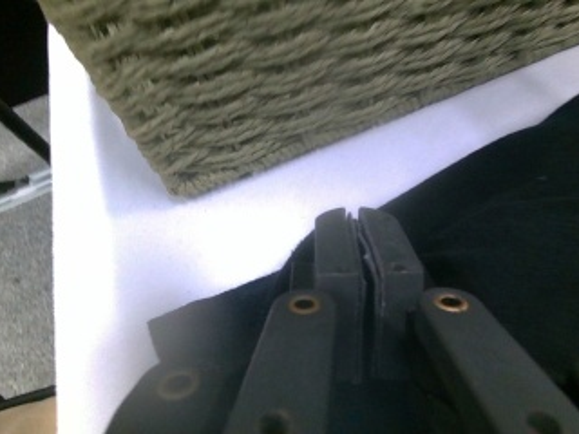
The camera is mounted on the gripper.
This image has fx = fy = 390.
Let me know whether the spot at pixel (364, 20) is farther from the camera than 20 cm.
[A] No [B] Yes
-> [A] No
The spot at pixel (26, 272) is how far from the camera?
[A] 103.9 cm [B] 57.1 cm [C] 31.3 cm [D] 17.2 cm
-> [A] 103.9 cm
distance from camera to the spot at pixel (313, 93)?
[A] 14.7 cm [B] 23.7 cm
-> [A] 14.7 cm
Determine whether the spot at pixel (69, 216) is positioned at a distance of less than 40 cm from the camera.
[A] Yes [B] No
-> [A] Yes
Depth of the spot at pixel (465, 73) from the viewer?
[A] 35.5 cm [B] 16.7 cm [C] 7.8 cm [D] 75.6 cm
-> [B] 16.7 cm
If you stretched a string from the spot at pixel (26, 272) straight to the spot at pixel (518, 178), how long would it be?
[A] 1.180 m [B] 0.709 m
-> [A] 1.180 m
